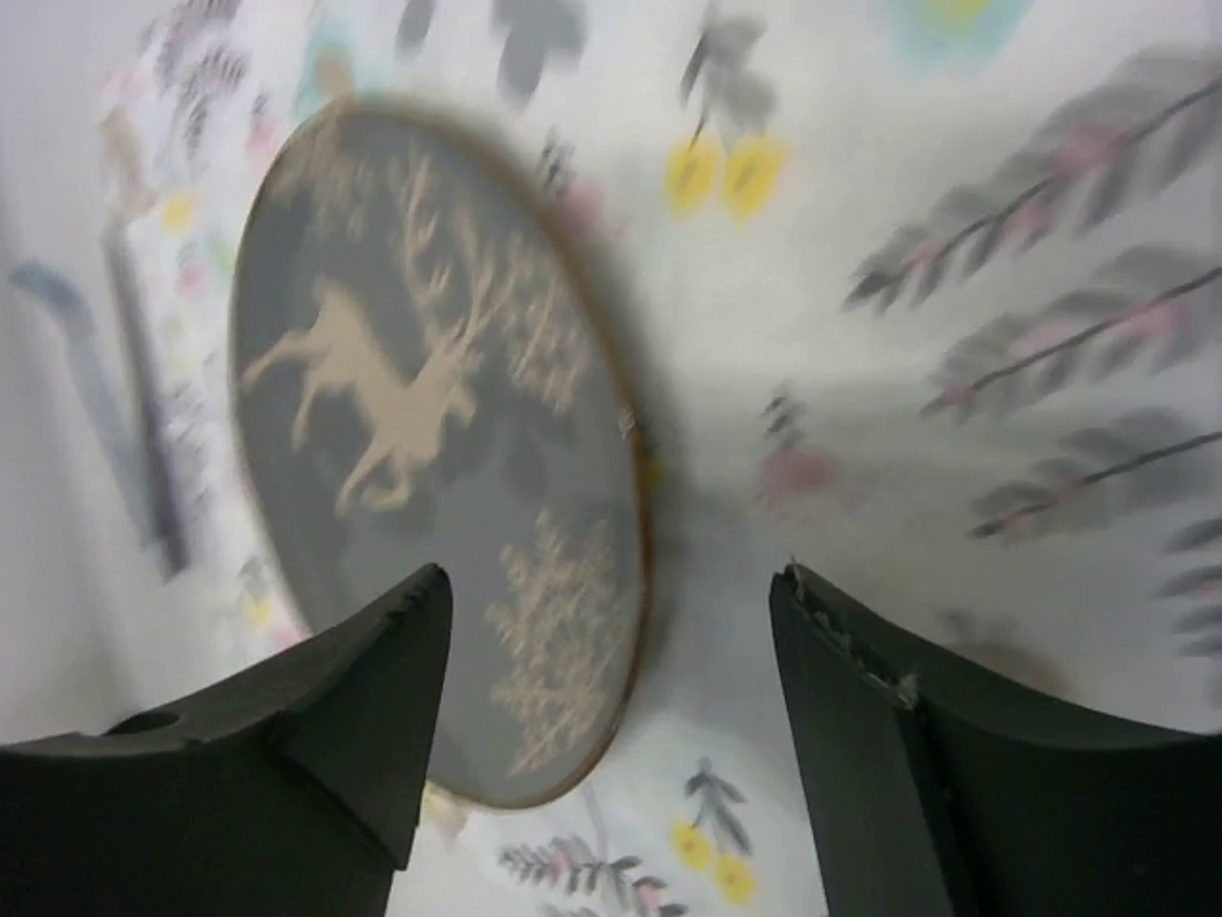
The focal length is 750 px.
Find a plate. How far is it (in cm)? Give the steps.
Location: (434, 405)
Edges: (319, 114), (566, 789)
Size in the image = sqrt((566 - 319)^2 + (789 - 114)^2) = 719 px
True size: about 20.7 cm
Depth = focal length * true size / size in the image = 750 * 20.7 / 719 = 21.6 cm
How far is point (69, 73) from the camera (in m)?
0.412
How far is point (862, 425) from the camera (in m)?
0.142
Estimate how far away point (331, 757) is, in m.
0.086
